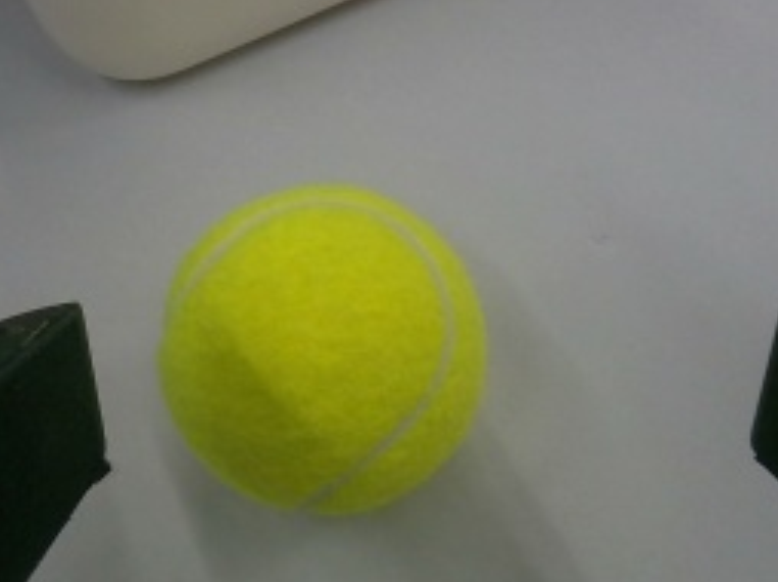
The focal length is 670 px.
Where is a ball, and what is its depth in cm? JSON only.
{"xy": [326, 347], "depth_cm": 10.9}
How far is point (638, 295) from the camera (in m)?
0.184
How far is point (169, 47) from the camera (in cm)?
21.7
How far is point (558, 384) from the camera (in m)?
0.172
